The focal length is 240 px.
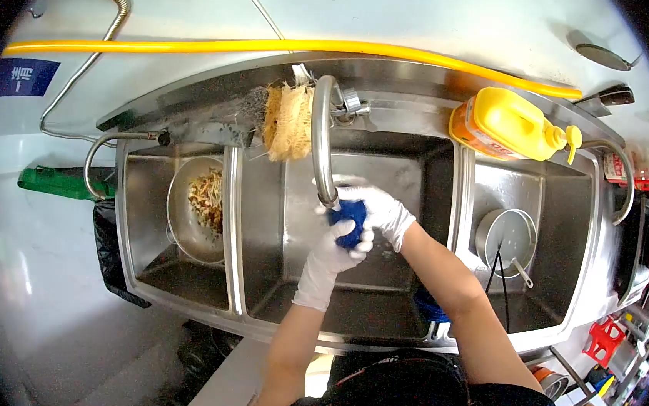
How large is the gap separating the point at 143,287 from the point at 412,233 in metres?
0.935

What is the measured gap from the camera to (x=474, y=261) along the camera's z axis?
2.198ft

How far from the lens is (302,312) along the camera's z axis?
362 millimetres

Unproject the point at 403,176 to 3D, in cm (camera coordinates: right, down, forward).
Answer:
(24.8, -8.6, 71.5)

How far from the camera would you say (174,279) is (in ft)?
2.318

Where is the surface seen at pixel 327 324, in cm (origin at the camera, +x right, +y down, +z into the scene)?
(0.7, 29.5, 52.3)

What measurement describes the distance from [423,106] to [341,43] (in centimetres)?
21.0

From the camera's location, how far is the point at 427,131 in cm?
42.6

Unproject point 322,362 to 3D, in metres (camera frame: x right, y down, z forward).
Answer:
(-0.010, 0.762, 0.950)

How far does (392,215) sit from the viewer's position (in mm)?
393

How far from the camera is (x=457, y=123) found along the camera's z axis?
14.30 inches

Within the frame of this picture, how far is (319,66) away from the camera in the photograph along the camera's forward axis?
40.2 centimetres

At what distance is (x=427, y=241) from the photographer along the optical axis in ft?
1.149

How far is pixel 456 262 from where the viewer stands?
317 millimetres
